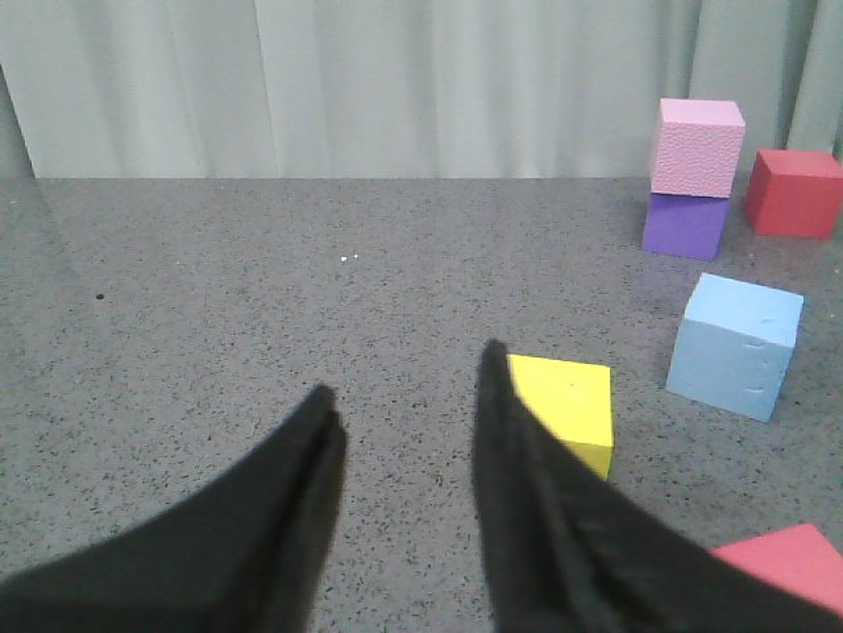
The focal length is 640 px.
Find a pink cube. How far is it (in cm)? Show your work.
Position in the image: (698, 144)
Opposite edges: (694, 195), (701, 101)
Apparent size = √((701 - 694)² + (195 - 101)²) = 94 px
Real size ≈ 7.9 cm
Distance from the camera = focal length × real size / apparent size = 640 × 7.9 / 94 = 53.8 cm
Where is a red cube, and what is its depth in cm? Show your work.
Position in the image: (794, 197)
Opposite edges: (790, 235), (797, 150)
Apparent size = √((797 - 790)² + (235 - 150)²) = 85 px
Real size ≈ 7.7 cm
Distance from the camera = focal length × real size / apparent size = 640 × 7.7 / 85 = 58.0 cm
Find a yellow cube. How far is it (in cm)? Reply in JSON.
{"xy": [567, 394], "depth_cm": 33.3}
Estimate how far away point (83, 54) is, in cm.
69.0
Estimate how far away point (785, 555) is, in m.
0.254
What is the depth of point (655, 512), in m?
0.344
